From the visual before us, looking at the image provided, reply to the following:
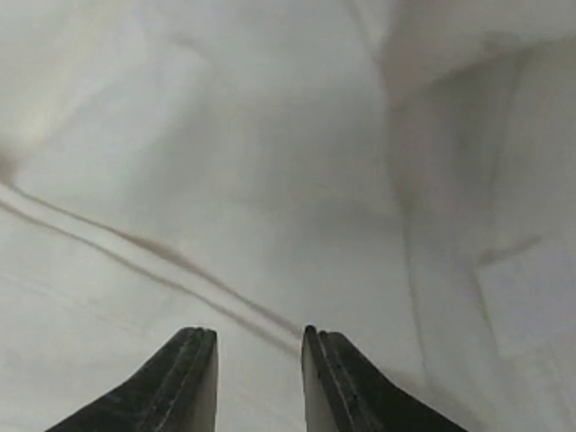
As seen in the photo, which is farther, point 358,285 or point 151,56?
point 358,285

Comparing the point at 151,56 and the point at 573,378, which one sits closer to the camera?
the point at 151,56

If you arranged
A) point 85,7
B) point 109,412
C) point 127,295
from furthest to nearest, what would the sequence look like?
point 127,295, point 85,7, point 109,412

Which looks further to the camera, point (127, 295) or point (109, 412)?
point (127, 295)

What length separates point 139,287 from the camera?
0.639 feet

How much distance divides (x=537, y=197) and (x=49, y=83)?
0.453 feet

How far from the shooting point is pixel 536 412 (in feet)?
0.691

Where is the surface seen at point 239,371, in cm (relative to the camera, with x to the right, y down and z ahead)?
(-1.5, 4.8, 20.4)

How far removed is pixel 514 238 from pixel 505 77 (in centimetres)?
4.6

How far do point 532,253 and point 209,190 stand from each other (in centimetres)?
9.5

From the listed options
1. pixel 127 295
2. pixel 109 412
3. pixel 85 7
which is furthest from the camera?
pixel 127 295

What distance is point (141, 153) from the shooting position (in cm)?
18.4

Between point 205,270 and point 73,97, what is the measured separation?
0.060m

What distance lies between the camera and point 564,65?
18.1 cm

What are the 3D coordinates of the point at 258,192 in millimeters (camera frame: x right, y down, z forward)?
(-8, -7, 188)

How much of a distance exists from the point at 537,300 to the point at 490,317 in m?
0.015

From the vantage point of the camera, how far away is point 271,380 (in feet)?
0.672

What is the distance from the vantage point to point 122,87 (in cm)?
17.9

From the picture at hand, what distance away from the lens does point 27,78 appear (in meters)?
0.177

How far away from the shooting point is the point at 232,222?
19.1 cm

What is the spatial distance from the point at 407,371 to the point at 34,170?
125mm

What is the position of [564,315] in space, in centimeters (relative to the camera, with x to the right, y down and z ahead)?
(8.3, 3.0, 20.1)

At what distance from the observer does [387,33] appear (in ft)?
0.582
